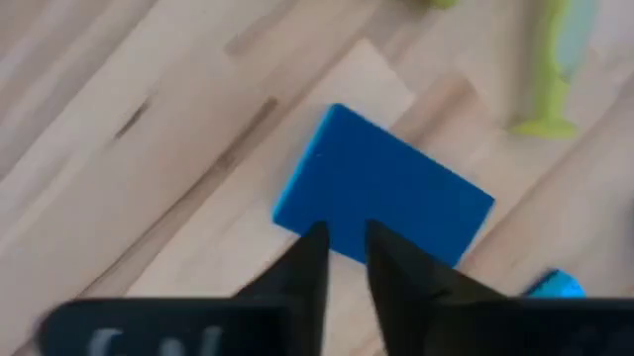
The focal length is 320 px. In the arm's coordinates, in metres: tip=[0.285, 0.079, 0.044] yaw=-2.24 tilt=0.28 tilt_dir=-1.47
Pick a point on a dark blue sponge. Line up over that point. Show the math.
Dark blue sponge: at (364, 178)
Spot straight below the gripper: (323, 208)
Error right in the picture ≈ 0.020 m
Error up in the picture ≈ 0.013 m
Picture right, in the arm's axes = (cos(yaw), sin(yaw)) = (cos(-2.24), sin(-2.24)) = (-0.620, -0.784)
Picture up, in the arm's axes = (-sin(yaw), cos(yaw)) = (0.784, -0.620)
Move = error right × picture right + error up × picture up = 0.020 × (-0.620, -0.784) + 0.013 × (0.784, -0.620) = (-0.002, -0.024) m
Target = tip + move = (0.285, 0.079) + (-0.002, -0.024) = (0.283, 0.055) m
Length of the move = √((-0.002)² + (-0.024)²) = 0.024 m
Already lined up (within 0.02 m)? 0.024 ≥ 0.02, so no
